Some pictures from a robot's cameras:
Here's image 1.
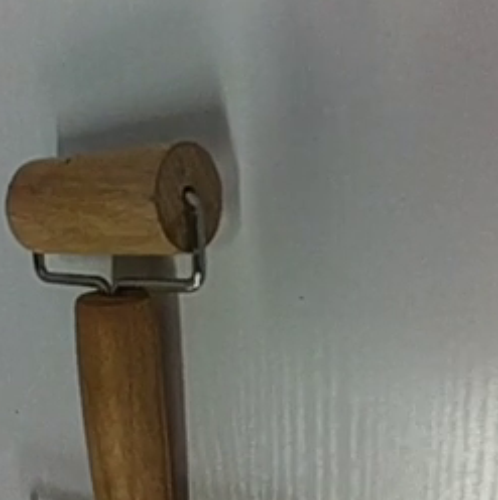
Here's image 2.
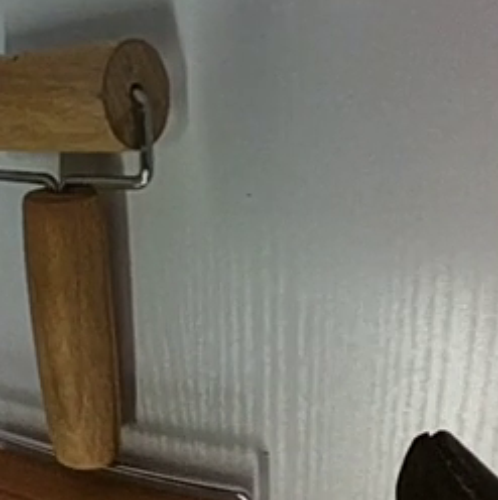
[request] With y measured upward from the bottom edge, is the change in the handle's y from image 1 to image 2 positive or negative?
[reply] Positive.
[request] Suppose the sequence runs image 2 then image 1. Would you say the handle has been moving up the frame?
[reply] No.
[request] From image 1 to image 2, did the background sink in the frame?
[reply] No.
